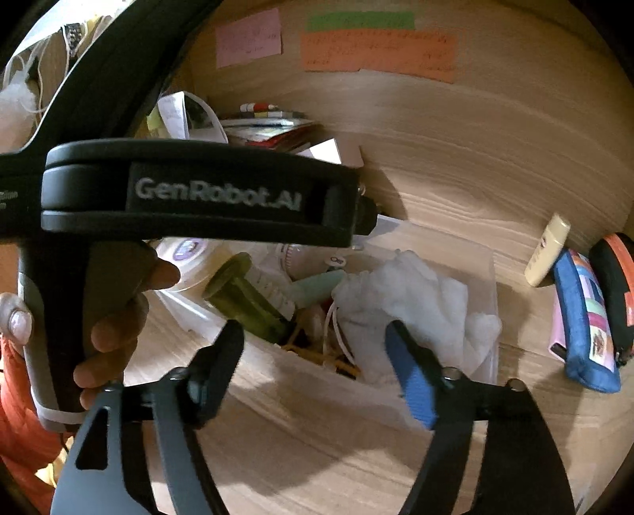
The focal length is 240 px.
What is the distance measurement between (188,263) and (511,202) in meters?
0.36

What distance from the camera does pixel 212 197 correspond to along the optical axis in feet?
0.16

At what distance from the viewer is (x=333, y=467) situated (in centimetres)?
13.0

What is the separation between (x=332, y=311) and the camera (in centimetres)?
14.7

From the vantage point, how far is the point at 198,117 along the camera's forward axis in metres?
0.24

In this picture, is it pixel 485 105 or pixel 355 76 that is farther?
pixel 355 76

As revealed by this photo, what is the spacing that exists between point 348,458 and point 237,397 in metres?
0.10

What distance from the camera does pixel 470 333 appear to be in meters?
0.12

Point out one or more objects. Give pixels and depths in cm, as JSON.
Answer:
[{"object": "green jar", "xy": [245, 301], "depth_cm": 13.8}, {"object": "white drawstring bag", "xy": [412, 301], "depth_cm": 10.6}]

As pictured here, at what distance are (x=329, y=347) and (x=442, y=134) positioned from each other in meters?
0.28

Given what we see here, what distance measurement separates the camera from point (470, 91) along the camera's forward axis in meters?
0.18

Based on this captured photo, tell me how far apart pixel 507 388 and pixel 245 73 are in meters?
0.48

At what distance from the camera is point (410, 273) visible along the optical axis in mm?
111

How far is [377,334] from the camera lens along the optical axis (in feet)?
0.42

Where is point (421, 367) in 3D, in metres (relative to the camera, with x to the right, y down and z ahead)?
(0.039, 0.037, 0.076)

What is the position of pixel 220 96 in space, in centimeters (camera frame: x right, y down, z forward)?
(-17.3, -31.3, 35.3)

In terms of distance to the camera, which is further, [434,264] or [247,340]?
[434,264]
